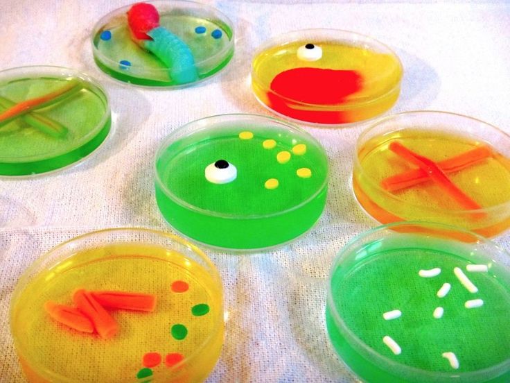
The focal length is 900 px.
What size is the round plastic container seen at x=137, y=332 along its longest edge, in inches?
3.7 inches
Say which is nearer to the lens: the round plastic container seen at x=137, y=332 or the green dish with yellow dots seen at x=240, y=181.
the round plastic container
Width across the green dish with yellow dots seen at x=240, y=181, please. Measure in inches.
3.4 inches
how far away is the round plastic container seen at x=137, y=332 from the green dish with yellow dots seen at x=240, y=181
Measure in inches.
4.0 inches
